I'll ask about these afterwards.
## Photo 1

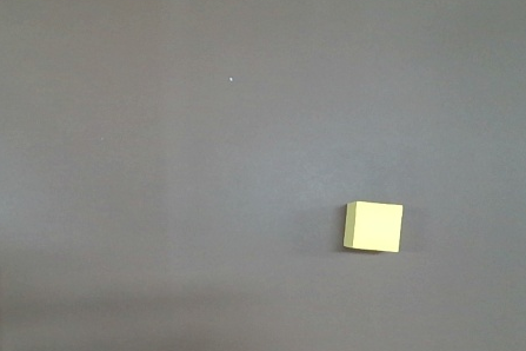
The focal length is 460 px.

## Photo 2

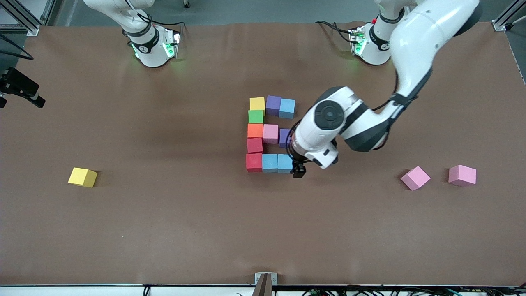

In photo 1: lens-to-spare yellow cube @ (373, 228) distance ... 59.8 cm
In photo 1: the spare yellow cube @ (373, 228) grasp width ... 7.2 cm
